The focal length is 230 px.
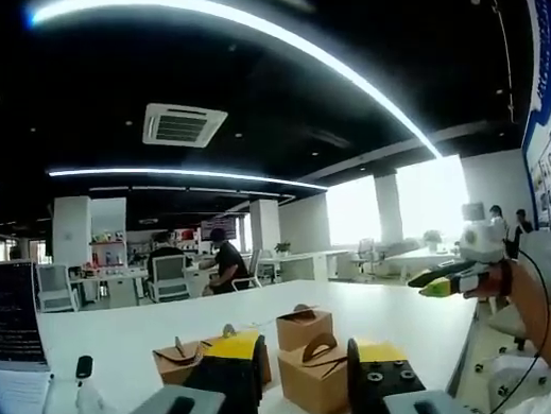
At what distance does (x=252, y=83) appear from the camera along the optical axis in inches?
88.52

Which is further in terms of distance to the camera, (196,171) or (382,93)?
(196,171)

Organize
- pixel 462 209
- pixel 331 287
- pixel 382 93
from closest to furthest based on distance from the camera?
1. pixel 331 287
2. pixel 382 93
3. pixel 462 209

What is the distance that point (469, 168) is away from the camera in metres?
3.13

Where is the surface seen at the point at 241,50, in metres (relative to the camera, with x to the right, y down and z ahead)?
(-0.365, -1.510, 1.753)

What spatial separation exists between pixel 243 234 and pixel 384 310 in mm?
5459

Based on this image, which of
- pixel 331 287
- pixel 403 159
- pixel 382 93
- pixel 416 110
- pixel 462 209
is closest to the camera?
pixel 331 287

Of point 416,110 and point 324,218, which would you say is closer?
point 416,110

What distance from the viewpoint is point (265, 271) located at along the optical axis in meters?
4.66

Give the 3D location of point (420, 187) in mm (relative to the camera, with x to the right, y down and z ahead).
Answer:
(3001, -502, 3976)

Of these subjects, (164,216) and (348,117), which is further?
(164,216)

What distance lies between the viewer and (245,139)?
347.7 cm

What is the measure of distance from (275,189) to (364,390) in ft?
18.93

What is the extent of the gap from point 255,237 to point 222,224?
2.51m

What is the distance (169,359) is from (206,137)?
9.025 ft

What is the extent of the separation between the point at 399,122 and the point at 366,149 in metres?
1.07

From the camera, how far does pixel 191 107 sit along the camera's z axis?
205.4 cm

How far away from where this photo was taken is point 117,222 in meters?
3.20

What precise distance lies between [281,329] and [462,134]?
427.8 cm

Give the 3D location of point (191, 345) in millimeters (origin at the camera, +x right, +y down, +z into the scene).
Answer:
(-152, 229, 312)

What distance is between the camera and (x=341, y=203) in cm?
540.4

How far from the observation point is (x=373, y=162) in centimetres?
465.1

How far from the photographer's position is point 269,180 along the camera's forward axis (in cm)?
511.1
